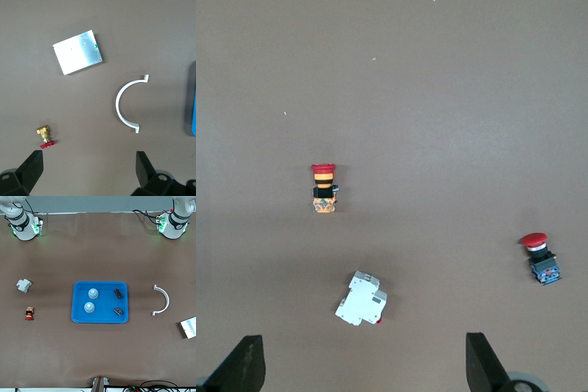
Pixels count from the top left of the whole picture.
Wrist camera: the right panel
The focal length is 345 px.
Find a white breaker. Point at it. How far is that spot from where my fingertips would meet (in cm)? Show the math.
Where the fingertips would meet: pixel (364, 339), depth ≈ 16.4 cm
White breaker: pixel (361, 301), depth ≈ 55.8 cm
Ahead = object depth − fingertip depth = 55.8 − 16.4 = 39.4 cm
Right of the fingertips ≈ -3.0 cm
Down from the fingertips ≈ 8.0 cm
Straight-line distance = √(ahead² + right² + down²) = √(39.4² + (-3.0)² + 8.0²) = 40.3 cm
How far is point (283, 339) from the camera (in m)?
0.611
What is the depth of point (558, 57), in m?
0.526
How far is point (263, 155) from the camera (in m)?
0.570
